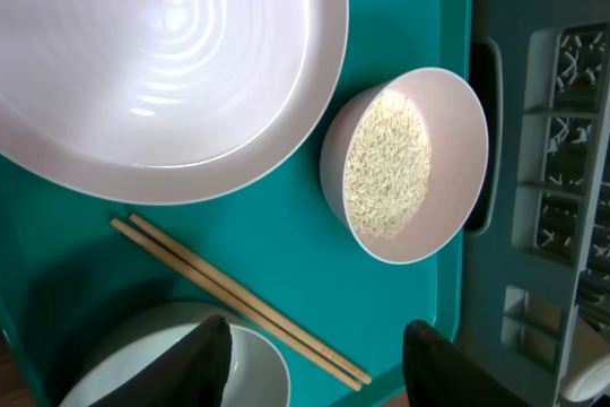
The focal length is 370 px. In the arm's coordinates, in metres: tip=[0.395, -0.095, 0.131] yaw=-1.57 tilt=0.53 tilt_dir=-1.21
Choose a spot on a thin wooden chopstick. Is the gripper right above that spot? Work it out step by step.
Thin wooden chopstick: pixel (142, 241)
Spot straight below the gripper: (201, 205)
Error right in the image ≈ -0.033 m
Error up in the image ≈ -0.014 m
Image right, in the arm's axes = (cos(yaw), sin(yaw)) = (cos(-1.57), sin(-1.57)) = (0.001, -1.000)
Image up, in the arm's axes = (-sin(yaw), cos(yaw)) = (1.000, 0.001)
Move = error right × image right + error up × image up = -0.033 × (0.001, -1.000) + (-0.014) × (1.000, 0.001) = (-0.014, 0.033) m
Goal = tip + move = (0.395, -0.095) + (-0.014, 0.033) = (0.381, -0.062) m
Distance to move = √((-0.014)² + 0.033²) = 0.036 m
Lined up (within 0.02 m)? 0.036 ≥ 0.02, so no
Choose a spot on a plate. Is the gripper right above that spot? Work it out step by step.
Plate: pixel (150, 100)
Spot straight below the gripper: (201, 205)
Error right in the image ≈ -0.022 m
Error up in the image ≈ 0.058 m
Image right, in the arm's axes = (cos(yaw), sin(yaw)) = (cos(-1.57), sin(-1.57)) = (0.001, -1.000)
Image up, in the arm's axes = (-sin(yaw), cos(yaw)) = (1.000, 0.001)
Move = error right × image right + error up × image up = -0.022 × (0.001, -1.000) + 0.058 × (1.000, 0.001) = (0.058, 0.022) m
Goal = tip + move = (0.395, -0.095) + (0.058, 0.022) = (0.453, -0.073) m
Distance to move = √(0.058² + 0.022²) = 0.062 m
Lined up (within 0.02 m)? 0.062 ≥ 0.02, so no
